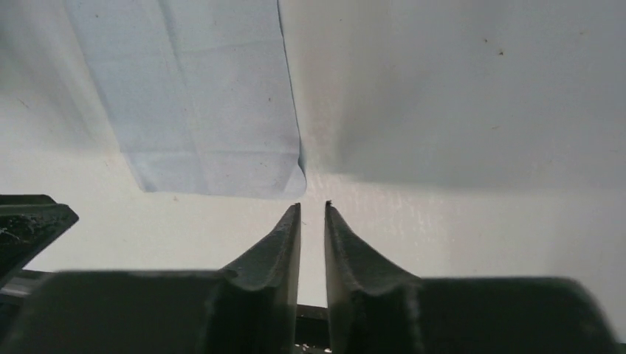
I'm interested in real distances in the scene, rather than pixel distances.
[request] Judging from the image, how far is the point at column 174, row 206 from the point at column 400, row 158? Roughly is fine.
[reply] 0.16 m
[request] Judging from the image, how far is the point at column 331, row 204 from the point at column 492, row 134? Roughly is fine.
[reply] 0.09 m
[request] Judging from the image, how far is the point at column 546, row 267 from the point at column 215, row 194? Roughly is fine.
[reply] 0.19 m
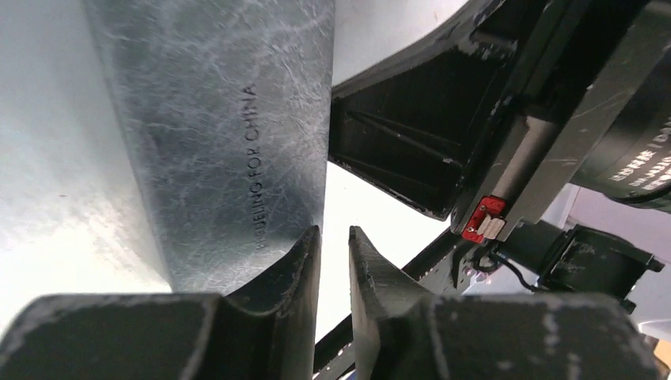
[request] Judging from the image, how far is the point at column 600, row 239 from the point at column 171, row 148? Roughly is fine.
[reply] 0.41 m
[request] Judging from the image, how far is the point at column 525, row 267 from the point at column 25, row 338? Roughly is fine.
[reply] 0.47 m
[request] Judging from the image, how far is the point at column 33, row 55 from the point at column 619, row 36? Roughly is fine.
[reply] 0.16 m
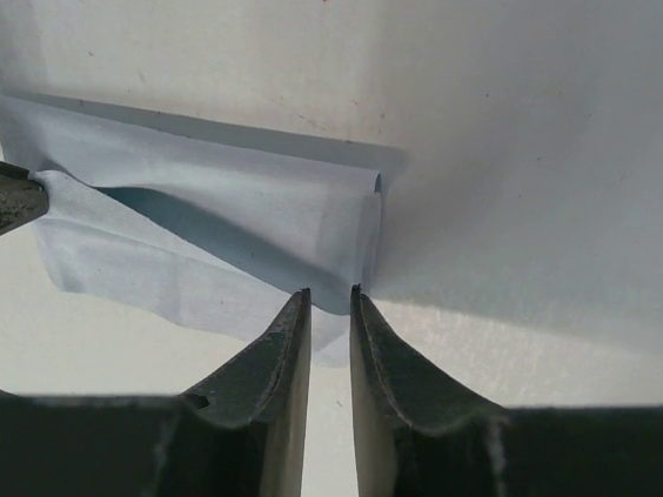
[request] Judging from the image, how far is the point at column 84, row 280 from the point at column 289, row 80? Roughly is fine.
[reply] 0.12 m
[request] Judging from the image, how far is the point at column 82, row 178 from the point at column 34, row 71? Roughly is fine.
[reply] 0.04 m
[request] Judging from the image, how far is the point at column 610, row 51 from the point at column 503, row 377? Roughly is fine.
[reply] 0.10 m
